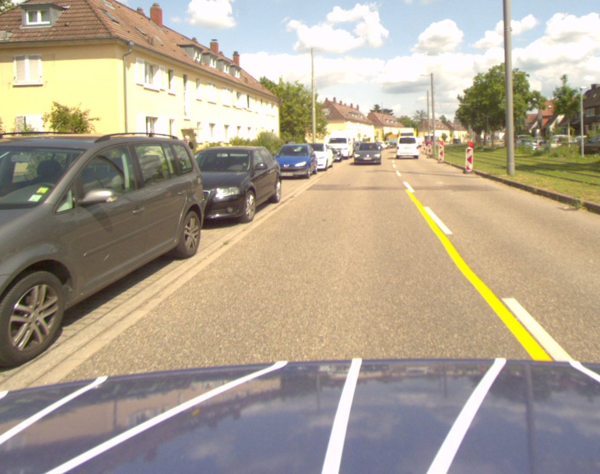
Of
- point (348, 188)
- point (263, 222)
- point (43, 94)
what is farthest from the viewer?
point (43, 94)

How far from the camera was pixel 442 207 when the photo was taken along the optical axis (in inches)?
381

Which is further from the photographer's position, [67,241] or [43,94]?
[43,94]

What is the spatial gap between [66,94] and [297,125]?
111 ft

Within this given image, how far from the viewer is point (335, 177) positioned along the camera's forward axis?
19.3 m

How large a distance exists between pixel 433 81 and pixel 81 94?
33229mm

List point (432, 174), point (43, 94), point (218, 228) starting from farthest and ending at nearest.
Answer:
point (43, 94)
point (432, 174)
point (218, 228)

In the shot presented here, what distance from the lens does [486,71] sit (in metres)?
46.9

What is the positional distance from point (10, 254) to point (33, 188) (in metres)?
2.01

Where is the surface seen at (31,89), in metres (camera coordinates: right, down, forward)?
(-12.62, -7.11, 21.06)

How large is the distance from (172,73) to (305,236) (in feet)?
69.1

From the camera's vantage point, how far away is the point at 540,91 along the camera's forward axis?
146 feet

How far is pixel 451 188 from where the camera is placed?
1307cm

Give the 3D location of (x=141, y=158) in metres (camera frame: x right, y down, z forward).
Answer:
(-1.74, -0.90, 4.94)

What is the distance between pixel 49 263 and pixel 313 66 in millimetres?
39429

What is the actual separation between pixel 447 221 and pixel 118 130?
17.6 m

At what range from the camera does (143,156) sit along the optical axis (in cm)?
508

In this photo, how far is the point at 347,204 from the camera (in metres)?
11.1

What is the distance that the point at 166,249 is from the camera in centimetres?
545

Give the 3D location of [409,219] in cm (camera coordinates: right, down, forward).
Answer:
(224, -35, 850)

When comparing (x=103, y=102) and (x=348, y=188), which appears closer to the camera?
(x=348, y=188)

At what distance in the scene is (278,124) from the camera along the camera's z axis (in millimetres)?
47044

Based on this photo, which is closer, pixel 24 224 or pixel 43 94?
pixel 24 224
